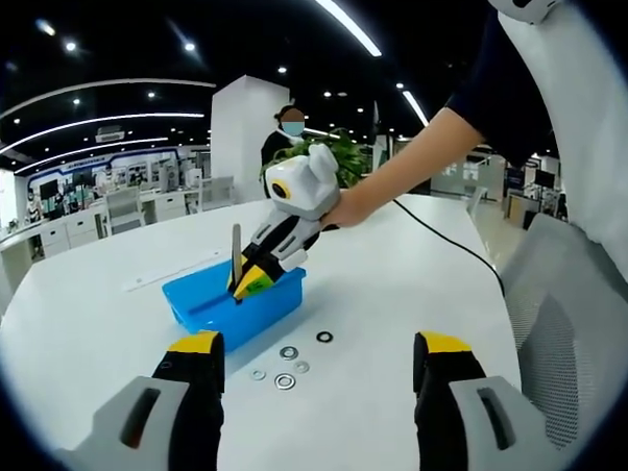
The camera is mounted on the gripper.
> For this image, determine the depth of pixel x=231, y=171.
3130 millimetres
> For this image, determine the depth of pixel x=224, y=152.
3153 millimetres
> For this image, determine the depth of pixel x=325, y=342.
229 millimetres
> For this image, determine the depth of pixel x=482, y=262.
406 millimetres
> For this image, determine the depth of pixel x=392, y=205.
1130 millimetres
